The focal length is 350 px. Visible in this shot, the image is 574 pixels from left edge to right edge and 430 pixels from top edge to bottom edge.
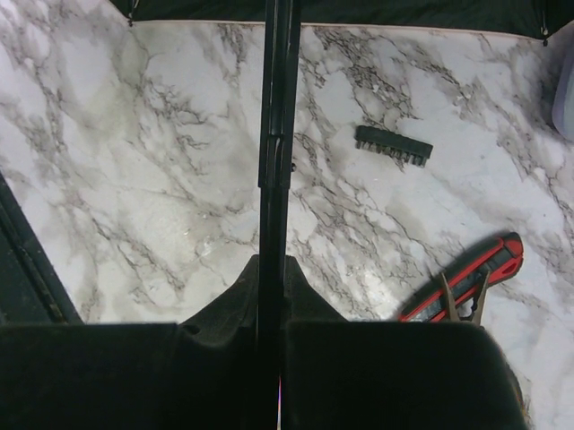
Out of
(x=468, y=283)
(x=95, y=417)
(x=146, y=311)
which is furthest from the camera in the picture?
(x=146, y=311)

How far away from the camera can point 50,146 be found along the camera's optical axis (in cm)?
38.9

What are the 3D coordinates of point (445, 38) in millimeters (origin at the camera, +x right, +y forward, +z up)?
(163, 365, 187)

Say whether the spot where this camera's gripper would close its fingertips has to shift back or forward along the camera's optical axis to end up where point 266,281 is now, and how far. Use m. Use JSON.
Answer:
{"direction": "back", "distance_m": 0.042}

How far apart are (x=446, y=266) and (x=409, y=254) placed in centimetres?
3.9

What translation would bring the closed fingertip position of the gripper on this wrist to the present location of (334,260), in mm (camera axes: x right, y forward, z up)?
(53, 216, -25)

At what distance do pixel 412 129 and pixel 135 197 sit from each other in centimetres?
30.2

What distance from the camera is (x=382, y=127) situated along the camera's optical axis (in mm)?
366

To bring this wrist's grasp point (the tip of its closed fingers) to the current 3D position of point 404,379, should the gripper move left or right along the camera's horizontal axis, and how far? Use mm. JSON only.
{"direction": "right", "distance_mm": 16}

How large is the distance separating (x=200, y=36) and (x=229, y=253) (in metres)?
0.238

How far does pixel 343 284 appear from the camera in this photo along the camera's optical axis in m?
0.363

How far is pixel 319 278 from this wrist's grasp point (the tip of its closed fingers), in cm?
22.4

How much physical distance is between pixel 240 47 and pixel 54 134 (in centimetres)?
22.9

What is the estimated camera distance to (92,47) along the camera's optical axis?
1.278 feet

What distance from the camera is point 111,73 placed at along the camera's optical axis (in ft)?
1.270

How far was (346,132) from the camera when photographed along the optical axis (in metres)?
0.368

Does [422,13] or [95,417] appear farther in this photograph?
[422,13]

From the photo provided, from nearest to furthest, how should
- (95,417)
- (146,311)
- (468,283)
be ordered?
(95,417) < (468,283) < (146,311)

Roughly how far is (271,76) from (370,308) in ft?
1.075

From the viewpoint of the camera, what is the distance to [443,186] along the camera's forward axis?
1.182ft

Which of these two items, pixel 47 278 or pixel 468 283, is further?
pixel 47 278

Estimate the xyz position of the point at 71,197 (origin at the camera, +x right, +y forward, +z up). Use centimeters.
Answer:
(-24.1, 38.6, 2.1)

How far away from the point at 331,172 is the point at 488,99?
17.8 centimetres

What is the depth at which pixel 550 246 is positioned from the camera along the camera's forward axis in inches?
13.84

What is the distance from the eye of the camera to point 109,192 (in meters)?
0.383

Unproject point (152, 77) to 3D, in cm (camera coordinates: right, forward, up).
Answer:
(-15.0, 38.4, 15.3)

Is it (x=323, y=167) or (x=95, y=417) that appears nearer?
(x=95, y=417)
